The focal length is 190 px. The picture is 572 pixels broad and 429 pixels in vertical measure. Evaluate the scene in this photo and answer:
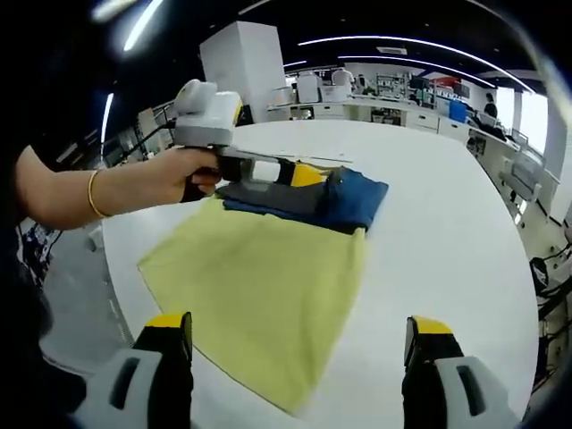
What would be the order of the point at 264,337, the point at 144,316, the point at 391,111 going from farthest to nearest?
the point at 391,111, the point at 144,316, the point at 264,337

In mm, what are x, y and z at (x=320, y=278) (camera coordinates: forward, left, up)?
(214, -29, -57)

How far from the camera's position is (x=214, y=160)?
6.70 inches

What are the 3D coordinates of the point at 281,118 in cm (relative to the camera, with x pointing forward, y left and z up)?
(262.5, 22.7, 176.9)

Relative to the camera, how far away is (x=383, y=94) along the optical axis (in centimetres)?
398.9

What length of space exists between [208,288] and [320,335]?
0.504 ft

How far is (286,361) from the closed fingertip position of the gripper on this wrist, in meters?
0.07

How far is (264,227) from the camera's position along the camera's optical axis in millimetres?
299

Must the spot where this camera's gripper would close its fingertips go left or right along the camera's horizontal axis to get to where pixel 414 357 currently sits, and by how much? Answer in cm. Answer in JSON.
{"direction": "right", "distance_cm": 4.6}

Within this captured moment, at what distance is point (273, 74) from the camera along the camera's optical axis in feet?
7.88

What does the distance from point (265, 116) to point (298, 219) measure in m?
2.93

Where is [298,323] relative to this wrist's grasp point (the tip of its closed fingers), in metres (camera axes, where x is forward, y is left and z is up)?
(0.048, 0.008, -0.041)

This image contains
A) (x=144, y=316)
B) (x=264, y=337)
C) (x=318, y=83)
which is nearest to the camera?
(x=264, y=337)

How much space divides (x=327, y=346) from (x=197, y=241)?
0.26m

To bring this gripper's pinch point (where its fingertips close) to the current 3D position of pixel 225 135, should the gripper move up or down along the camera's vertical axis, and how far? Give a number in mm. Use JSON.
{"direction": "up", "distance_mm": 147}

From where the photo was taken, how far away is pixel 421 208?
0.28m

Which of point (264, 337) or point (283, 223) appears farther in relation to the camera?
point (283, 223)

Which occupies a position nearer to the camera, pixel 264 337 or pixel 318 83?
pixel 264 337

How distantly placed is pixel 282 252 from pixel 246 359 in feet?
0.48

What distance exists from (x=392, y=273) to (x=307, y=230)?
13.8 cm

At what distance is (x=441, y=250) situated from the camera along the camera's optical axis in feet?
0.68

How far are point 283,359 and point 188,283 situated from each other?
0.564 feet

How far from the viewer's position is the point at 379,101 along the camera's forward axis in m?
2.10

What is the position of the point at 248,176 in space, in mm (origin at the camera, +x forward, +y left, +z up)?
(190, 50, 56)

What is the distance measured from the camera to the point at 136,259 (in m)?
0.29

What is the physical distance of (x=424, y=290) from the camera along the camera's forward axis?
17.5 cm
